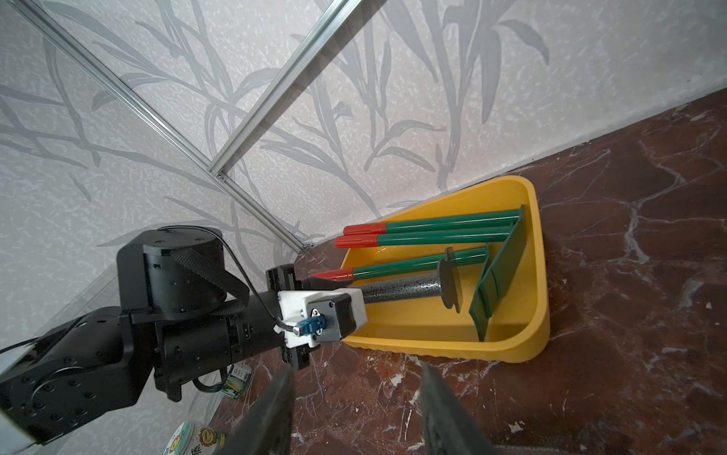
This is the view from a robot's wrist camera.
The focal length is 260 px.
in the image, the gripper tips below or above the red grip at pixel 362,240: below
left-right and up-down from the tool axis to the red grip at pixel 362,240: 1.0 centimeters to the right and 16.4 centimeters down
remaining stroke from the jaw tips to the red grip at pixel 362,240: 39.3 centimeters
